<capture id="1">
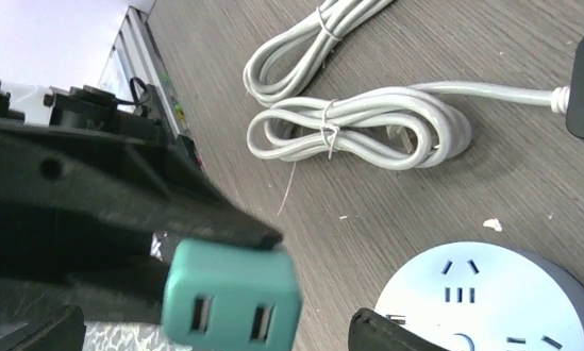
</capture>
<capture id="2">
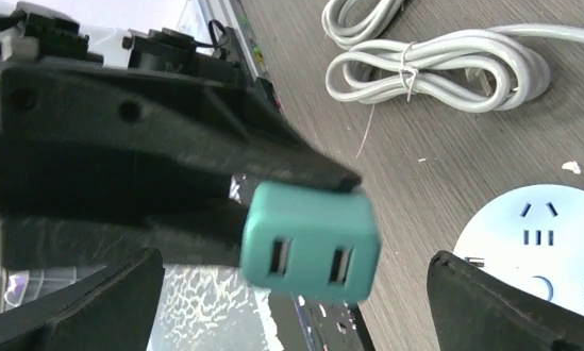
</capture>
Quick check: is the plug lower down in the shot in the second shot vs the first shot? no
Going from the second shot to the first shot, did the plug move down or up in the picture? down
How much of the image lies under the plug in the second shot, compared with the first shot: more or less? more
